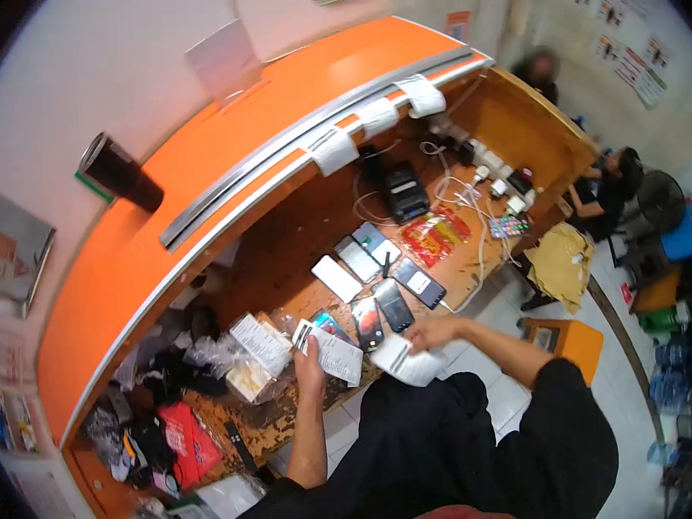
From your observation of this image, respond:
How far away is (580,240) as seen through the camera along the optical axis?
0.939 metres

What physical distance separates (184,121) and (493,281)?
5.489 ft

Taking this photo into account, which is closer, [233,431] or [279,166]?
[279,166]

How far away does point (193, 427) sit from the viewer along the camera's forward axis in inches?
27.09

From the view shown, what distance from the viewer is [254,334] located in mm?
677

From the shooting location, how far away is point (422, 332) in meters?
0.527

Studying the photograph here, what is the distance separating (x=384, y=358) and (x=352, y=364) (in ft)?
0.234

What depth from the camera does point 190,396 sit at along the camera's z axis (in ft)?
2.439

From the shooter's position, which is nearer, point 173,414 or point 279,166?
point 279,166

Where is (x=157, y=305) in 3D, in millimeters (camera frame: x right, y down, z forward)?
(-386, 91, 436)

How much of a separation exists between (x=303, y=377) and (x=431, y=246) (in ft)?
1.813

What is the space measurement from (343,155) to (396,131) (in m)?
0.524

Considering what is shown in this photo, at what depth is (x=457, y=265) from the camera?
2.502 feet

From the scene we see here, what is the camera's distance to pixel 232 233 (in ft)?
1.524

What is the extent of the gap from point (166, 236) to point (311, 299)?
1.596 ft

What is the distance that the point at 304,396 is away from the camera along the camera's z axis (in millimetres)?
437

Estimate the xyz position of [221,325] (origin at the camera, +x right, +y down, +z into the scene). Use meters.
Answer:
(-0.424, 0.219, 0.812)

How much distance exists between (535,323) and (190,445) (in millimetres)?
1701

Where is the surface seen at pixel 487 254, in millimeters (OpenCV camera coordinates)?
(463, -18, 785)

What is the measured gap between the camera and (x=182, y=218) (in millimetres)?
429
